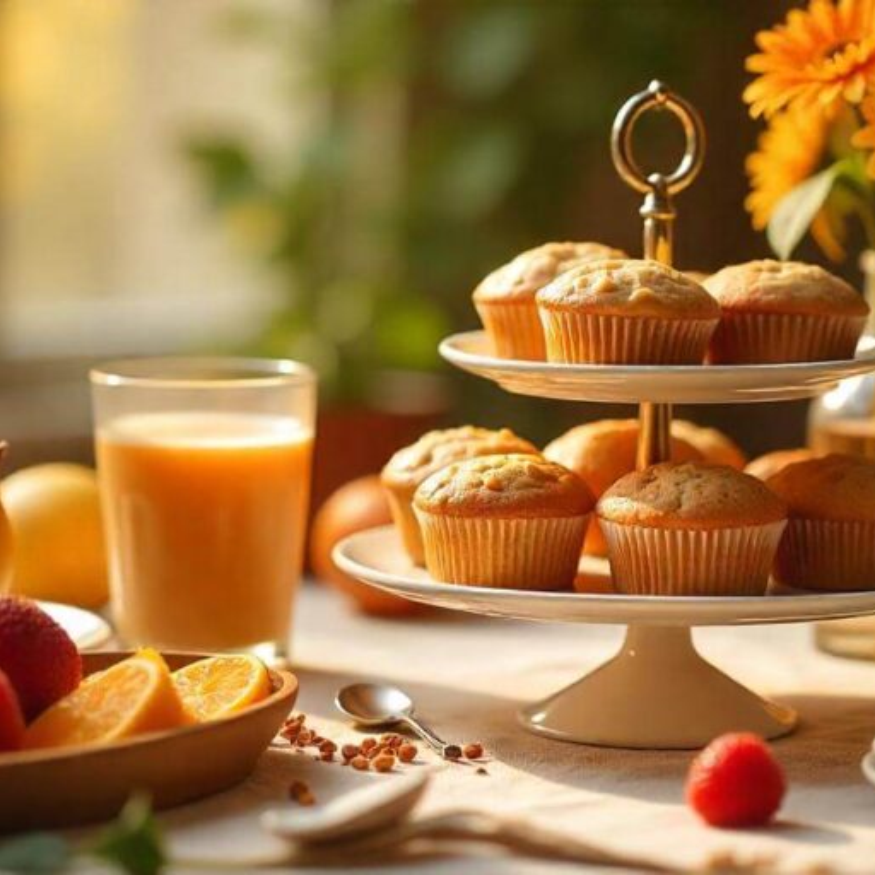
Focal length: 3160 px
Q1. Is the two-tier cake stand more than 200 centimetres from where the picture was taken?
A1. no

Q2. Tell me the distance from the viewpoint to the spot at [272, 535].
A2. roughly 132.4 centimetres

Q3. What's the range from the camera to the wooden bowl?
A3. roughly 101.7 centimetres

